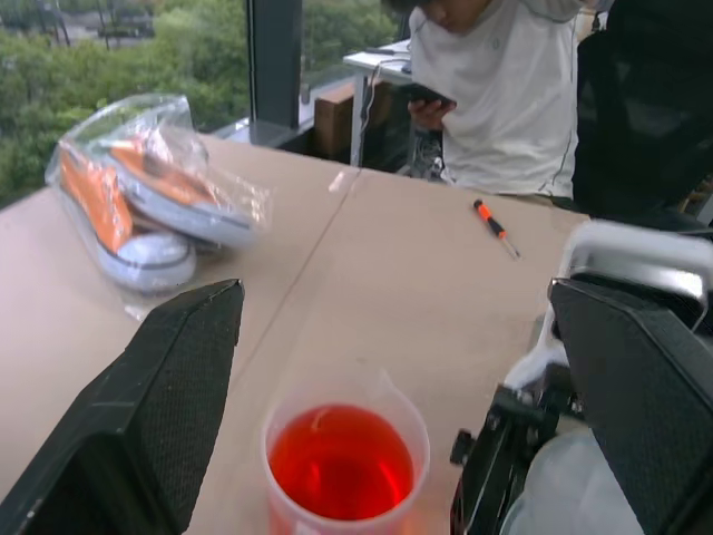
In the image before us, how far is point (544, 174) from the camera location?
39.47 inches

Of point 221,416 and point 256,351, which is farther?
point 256,351

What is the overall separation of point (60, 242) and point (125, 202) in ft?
0.34

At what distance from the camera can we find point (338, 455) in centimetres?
28.4

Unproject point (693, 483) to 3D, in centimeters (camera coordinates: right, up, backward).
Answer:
(4.8, -3.0, -6.2)

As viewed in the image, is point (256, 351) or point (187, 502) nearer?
point (187, 502)

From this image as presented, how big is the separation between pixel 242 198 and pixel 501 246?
0.33 meters

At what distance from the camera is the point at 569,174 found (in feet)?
3.35

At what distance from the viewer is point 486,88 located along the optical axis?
3.101ft

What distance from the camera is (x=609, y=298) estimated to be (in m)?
0.08

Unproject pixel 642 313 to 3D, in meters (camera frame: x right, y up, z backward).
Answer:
(0.049, -0.007, -0.074)

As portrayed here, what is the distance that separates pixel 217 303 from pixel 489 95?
996 mm

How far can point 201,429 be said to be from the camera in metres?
0.07

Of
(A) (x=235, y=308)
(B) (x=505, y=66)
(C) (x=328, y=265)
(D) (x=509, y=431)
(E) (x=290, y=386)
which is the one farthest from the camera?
(B) (x=505, y=66)

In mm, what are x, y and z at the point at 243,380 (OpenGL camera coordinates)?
(-95, -92, -367)

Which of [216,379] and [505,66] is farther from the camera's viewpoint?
[505,66]

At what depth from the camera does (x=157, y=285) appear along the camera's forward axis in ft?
1.39

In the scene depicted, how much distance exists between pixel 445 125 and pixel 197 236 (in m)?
0.75

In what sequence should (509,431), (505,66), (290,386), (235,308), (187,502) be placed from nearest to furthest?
(187,502)
(235,308)
(509,431)
(290,386)
(505,66)

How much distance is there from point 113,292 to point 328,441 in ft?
0.92

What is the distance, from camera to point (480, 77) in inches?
36.89

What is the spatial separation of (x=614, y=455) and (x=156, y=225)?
0.44m

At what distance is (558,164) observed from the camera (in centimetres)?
100.2
